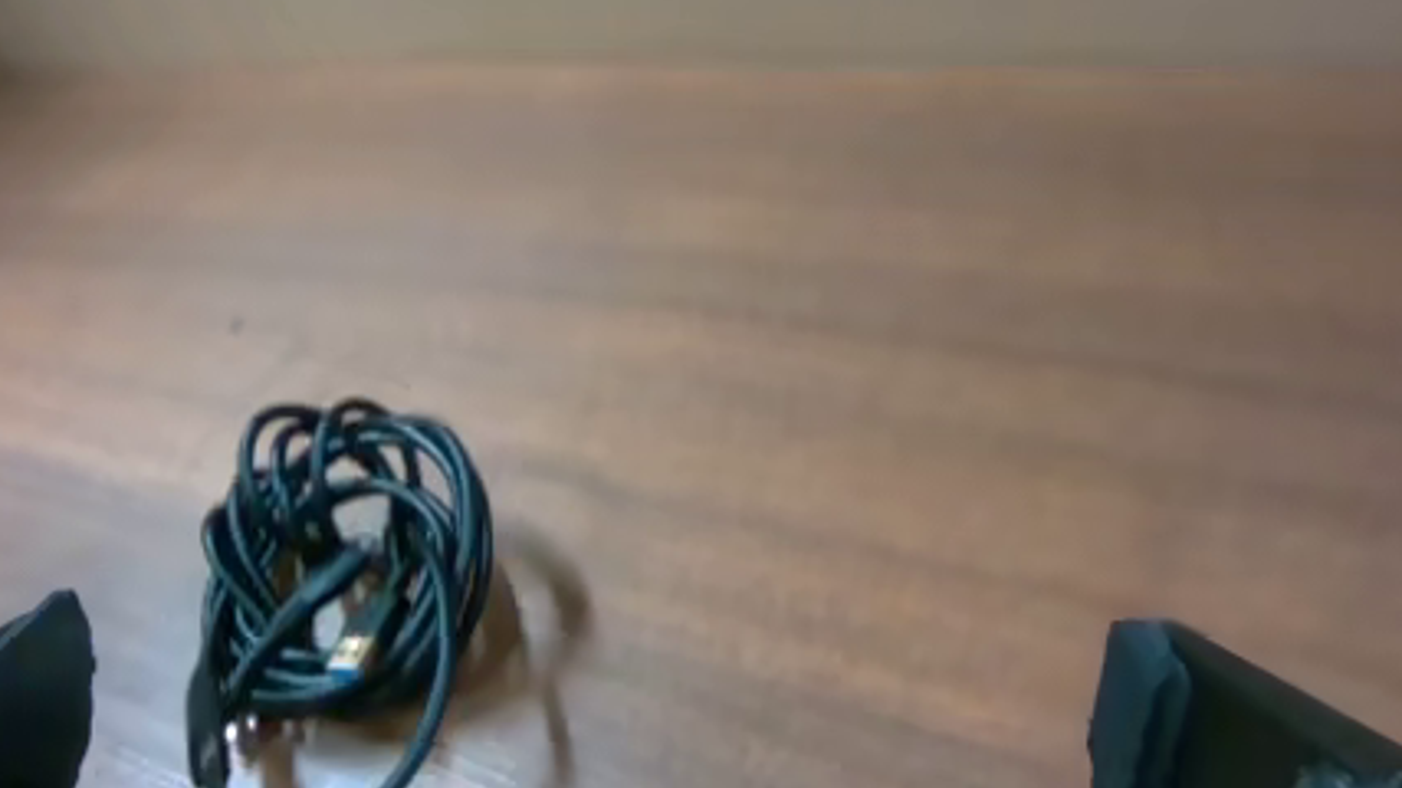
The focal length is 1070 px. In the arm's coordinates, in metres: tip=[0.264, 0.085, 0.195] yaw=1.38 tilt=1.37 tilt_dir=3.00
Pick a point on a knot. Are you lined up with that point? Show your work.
Knot: pixel (343, 595)
Where the gripper would land if it went straight down: below the image
Offset right in the image ≈ -0.138 m
Offset up in the image ≈ 0.174 m
Image right, in the arm's axes = (cos(yaw), sin(yaw)) = (cos(1.38), sin(1.38)) = (0.190, 0.982)
Image up, in the arm's axes = (-sin(yaw), cos(yaw)) = (-0.982, 0.190)
Move = offset right * image right + offset up * image up = -0.138 * (0.190, 0.982) + 0.174 * (-0.982, 0.190) = (-0.197, -0.102) m
Target = tip + move = (0.264, 0.085) + (-0.197, -0.102) = (0.067, -0.017) m
Length of the move = sqrt((-0.197)^2 + (-0.102)^2) = 0.222 m
Lined up (within 0.02 m)? 0.222 >= 0.02, so no
